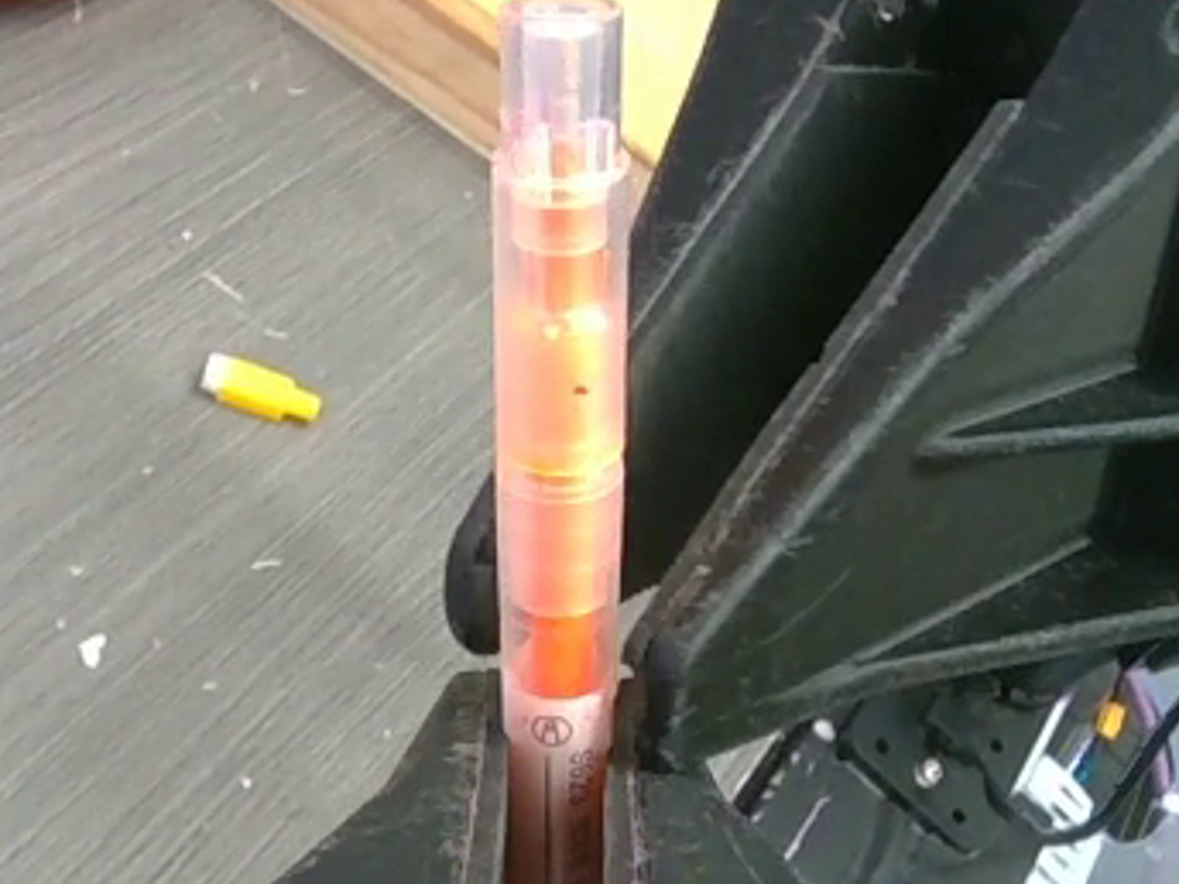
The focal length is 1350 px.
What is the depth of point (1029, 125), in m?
0.12
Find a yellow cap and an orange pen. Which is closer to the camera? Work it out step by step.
Yellow cap: at (234, 382), depth ≈ 47.0 cm
Orange pen: at (560, 155), depth ≈ 8.8 cm
Comparison: 8.8 < 47.0
Closer to the camera: orange pen
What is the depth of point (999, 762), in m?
0.54
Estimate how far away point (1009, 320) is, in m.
0.12
